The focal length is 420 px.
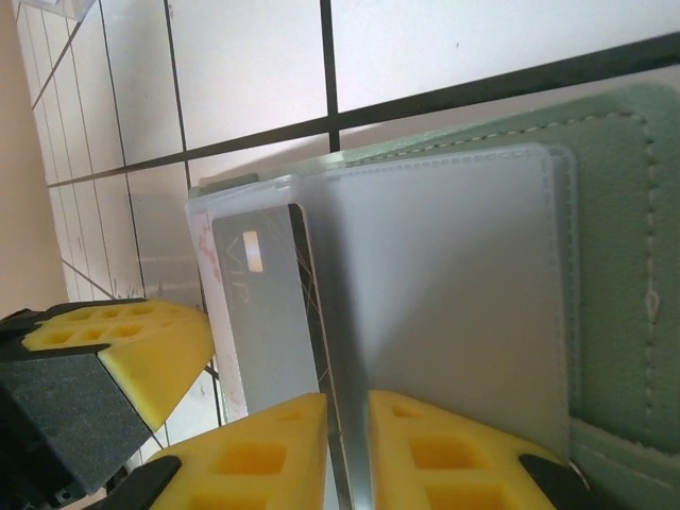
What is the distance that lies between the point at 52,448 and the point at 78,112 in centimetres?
28.5

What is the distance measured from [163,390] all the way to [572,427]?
0.130 metres

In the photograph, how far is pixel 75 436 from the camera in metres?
0.141

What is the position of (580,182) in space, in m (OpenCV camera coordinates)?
(0.035, -0.011, 0.061)

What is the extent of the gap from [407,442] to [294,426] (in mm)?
20

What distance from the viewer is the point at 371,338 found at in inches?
3.66

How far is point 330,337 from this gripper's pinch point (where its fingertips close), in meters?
0.019

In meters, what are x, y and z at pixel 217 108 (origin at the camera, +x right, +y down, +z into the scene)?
(-0.044, -0.054, 0.149)

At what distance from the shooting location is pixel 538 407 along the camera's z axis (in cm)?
6.8

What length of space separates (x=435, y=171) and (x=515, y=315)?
28 millimetres

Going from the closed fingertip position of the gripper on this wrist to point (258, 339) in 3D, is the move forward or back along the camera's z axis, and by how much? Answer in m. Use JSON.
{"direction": "forward", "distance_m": 0.024}

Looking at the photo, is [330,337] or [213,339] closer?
[330,337]

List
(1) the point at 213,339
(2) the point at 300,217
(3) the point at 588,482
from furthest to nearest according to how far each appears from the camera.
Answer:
(1) the point at 213,339, (2) the point at 300,217, (3) the point at 588,482

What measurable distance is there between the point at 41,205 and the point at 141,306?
1.764 feet

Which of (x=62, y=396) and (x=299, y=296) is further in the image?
(x=62, y=396)

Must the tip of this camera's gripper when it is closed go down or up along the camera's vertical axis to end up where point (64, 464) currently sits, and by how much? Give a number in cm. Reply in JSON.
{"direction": "down", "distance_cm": 3.7}

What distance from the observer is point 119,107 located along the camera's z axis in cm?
24.3

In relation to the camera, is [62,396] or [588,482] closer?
[588,482]

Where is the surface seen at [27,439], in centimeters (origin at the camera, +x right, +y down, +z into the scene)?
(-10.7, 6.1, 14.2)

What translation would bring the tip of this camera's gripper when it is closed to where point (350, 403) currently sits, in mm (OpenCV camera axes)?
(0, 1, 9)

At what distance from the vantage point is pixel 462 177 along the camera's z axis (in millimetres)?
70

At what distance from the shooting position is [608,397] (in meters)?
0.063

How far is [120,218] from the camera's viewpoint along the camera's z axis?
0.930 ft

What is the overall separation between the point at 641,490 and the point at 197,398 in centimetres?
20.6

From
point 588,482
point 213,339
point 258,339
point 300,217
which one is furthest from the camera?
point 213,339

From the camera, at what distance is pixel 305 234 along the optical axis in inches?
3.67

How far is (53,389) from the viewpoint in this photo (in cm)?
13.6
